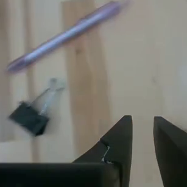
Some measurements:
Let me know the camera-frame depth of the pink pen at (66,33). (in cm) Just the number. 20.9
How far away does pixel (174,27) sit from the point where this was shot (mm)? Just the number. 182
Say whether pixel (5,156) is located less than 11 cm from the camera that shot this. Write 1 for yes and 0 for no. 0
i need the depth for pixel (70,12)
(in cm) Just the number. 21.3
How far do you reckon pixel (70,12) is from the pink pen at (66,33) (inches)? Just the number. 1.0
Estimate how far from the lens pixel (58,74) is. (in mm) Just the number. 209
